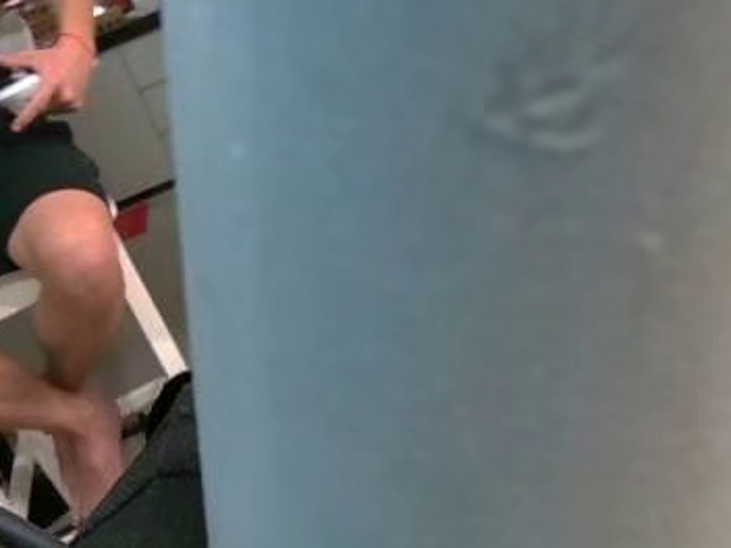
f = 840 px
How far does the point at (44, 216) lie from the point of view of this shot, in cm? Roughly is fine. 120 cm
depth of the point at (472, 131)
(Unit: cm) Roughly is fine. 5 cm
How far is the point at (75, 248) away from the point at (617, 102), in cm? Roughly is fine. 122 cm
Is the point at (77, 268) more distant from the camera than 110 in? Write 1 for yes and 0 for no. 0
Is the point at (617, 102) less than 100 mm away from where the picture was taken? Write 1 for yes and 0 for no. 1
